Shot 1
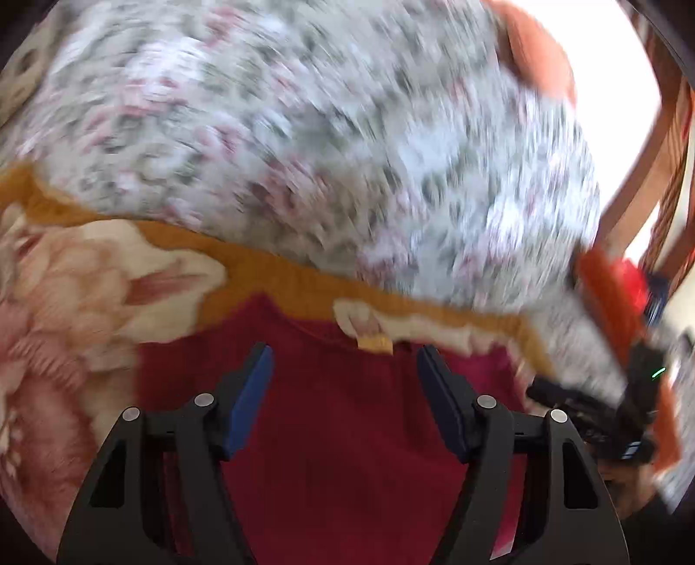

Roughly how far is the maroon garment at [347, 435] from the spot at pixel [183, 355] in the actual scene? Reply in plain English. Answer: Roughly 141mm in a straight line.
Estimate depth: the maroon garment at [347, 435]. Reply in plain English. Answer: Roughly 191mm from the viewpoint.
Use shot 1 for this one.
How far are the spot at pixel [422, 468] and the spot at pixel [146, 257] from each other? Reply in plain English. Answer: About 343mm, straight-line.
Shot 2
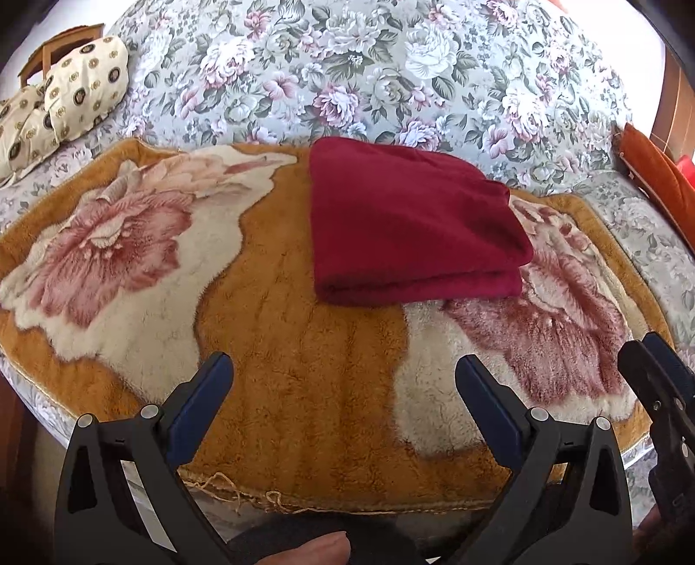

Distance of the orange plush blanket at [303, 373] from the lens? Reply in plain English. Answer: It's about 158mm away.
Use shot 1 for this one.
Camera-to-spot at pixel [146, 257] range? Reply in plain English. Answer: That's 231mm.
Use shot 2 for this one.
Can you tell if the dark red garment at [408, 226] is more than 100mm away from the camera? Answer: yes
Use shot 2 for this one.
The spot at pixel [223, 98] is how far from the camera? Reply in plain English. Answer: Depth: 377mm.
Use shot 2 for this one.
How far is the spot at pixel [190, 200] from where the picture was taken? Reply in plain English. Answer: The depth is 271mm.
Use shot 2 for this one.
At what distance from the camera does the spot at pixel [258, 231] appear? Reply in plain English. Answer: I'd estimate 243mm.
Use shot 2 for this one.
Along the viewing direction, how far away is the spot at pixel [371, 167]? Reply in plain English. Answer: 254mm.
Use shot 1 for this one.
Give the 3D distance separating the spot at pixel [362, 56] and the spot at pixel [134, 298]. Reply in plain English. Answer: Around 388mm.
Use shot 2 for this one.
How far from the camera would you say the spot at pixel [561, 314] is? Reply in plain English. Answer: Its depth is about 205mm.
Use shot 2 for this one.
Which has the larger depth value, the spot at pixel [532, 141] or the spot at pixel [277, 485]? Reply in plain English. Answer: It's the spot at pixel [532, 141].
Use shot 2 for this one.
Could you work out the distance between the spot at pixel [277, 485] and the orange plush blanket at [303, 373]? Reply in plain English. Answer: 72mm or so.
